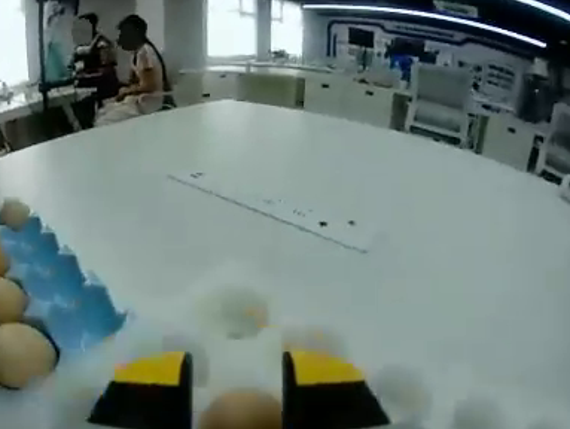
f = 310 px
How far from the camera would you say the egg tray located at [61, 295] is? A rough figure will do.
About 17 cm from the camera.

distance from the point at [439, 46] to the point at [340, 36]? A rough figure will do.
245 cm

Has the white tray located at [414, 413] got more than 5.9 cm of space between it and the camera?
yes

When you look at this photo, can you tell me which of the two, the point at [439, 46] or the point at [354, 37], is positioned farther away from the camera that took it?
I think the point at [439, 46].

